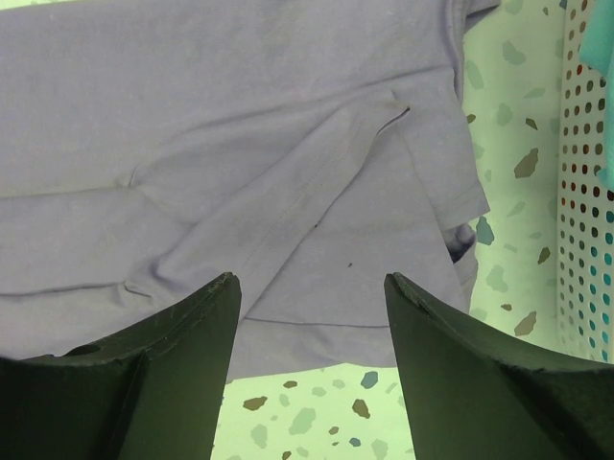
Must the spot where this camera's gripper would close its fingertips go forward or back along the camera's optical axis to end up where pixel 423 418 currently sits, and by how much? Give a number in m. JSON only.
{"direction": "back", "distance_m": 0.050}

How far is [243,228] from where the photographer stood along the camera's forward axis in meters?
0.256

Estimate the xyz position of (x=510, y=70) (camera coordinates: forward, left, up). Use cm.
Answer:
(24.1, -12.7, 10.7)

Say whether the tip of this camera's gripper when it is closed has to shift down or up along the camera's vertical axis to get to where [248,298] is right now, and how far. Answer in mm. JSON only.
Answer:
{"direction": "down", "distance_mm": 27}

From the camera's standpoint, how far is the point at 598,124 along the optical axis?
0.649 feet

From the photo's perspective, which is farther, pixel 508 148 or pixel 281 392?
pixel 281 392

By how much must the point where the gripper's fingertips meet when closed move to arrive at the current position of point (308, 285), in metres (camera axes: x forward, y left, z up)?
(0.119, 0.003, -0.017)

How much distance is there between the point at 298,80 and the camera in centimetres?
23.8

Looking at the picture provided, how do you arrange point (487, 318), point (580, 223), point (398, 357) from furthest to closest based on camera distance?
point (487, 318) → point (580, 223) → point (398, 357)

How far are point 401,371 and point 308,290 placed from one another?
14.8 cm

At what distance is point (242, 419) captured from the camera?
0.290m

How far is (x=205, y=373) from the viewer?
0.339 feet

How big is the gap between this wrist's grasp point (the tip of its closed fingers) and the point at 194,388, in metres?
0.065

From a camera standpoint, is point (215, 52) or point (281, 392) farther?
point (281, 392)

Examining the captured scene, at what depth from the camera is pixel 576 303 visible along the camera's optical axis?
238 mm

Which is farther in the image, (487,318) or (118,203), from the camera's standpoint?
(487,318)

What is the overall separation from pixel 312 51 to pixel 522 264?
0.207 m

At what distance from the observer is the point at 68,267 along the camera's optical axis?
259 millimetres

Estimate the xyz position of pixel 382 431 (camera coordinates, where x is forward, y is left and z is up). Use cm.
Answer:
(29.7, -5.4, -15.6)

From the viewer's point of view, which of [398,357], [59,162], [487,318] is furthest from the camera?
[487,318]

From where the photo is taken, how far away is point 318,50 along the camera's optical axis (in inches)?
9.24

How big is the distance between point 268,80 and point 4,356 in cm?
27.1

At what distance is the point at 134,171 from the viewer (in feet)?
0.805

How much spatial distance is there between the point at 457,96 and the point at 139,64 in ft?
0.663

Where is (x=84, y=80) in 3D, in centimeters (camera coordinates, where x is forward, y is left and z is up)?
(23.3, 14.4, 9.8)

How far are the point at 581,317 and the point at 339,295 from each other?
15.4 centimetres

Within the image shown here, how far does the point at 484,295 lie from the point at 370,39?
0.194m
